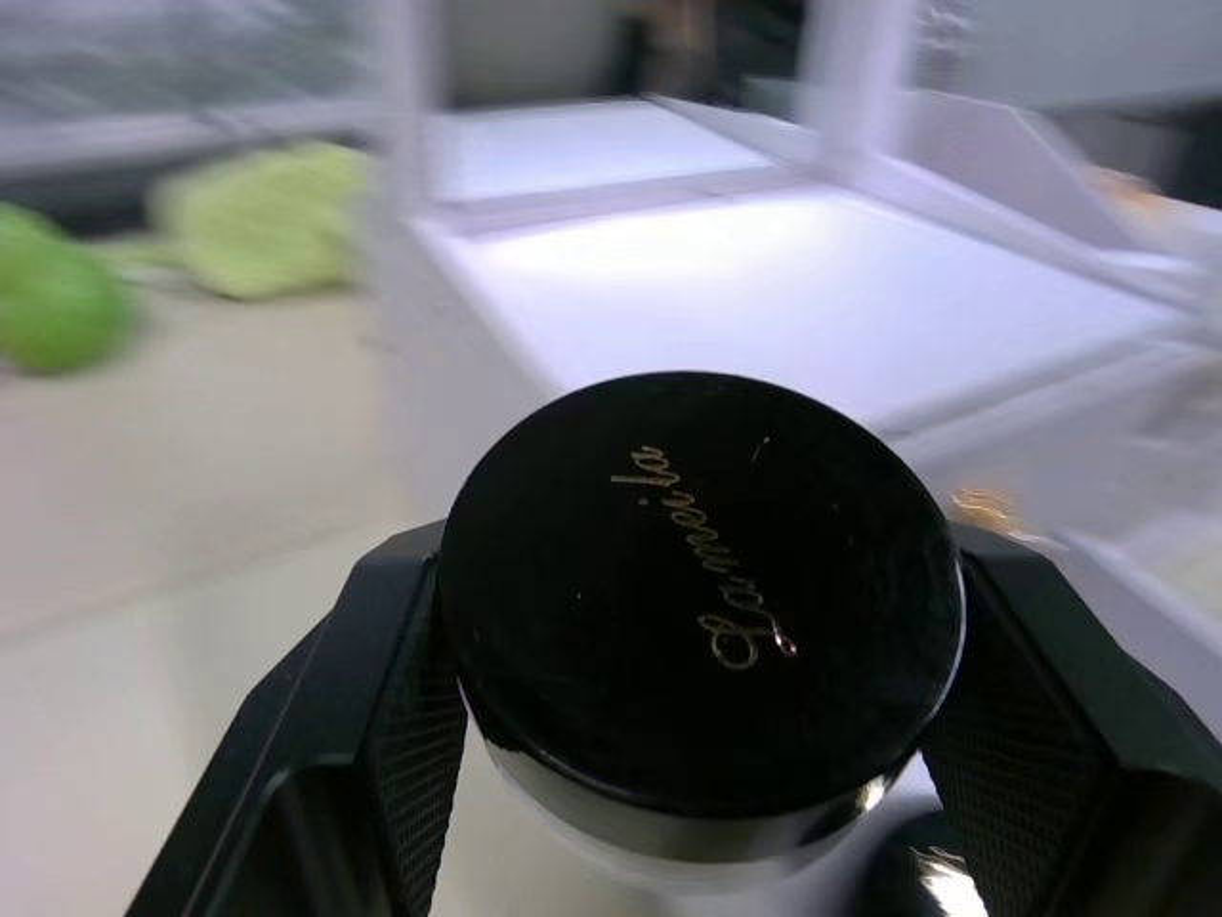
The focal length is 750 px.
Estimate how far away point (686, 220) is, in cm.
22.5
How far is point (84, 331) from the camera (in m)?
0.371
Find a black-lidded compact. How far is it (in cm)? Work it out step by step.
Position in the image: (701, 587)
Edge pixels: (443, 618), (963, 618)
Span in pixels = 963 - 443 = 520 px
True span ≈ 4.7 cm
Distance from the camera = focal length * true span / span in pixels = 750 * 4.7 / 520 = 6.8 cm
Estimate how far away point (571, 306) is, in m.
0.176
